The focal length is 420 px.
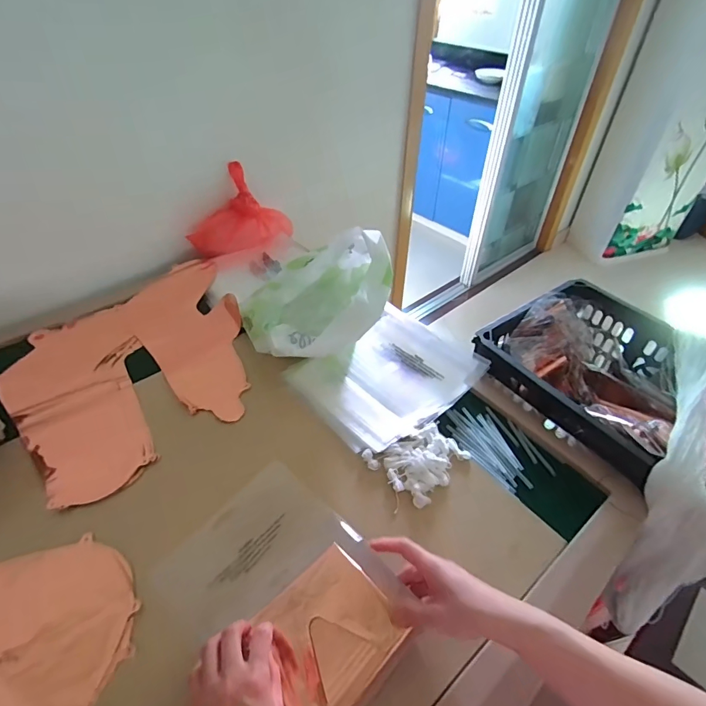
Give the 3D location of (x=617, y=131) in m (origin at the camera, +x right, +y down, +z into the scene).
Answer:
(1.410, -1.181, 2.266)

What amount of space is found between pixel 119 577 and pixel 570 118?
2.58m

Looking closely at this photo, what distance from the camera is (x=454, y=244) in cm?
218.6

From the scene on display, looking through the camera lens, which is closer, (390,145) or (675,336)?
(675,336)

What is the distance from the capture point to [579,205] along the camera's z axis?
2.48 metres

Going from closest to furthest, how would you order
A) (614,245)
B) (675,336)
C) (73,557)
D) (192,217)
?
(73,557)
(675,336)
(192,217)
(614,245)

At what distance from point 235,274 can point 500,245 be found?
1.75 metres

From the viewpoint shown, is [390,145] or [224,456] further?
[390,145]

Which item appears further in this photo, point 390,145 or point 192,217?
point 390,145

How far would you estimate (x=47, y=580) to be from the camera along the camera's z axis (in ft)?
1.56

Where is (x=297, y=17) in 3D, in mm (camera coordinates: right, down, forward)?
(-130, -789, 998)

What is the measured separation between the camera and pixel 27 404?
0.67 m

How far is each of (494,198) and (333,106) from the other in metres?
1.14

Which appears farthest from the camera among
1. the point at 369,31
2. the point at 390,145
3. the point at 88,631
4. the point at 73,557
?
the point at 390,145

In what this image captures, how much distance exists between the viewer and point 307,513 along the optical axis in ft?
1.75

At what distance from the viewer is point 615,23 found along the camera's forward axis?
1.99 m

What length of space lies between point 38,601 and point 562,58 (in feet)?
8.23

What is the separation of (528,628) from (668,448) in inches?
13.40

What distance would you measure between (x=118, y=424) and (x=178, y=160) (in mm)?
564

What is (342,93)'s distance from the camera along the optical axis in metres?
1.13

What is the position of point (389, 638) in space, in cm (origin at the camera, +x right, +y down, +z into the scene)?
(3.6, 28.8, 42.9)

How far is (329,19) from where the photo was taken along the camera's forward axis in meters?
1.02

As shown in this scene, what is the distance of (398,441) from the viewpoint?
2.024 ft
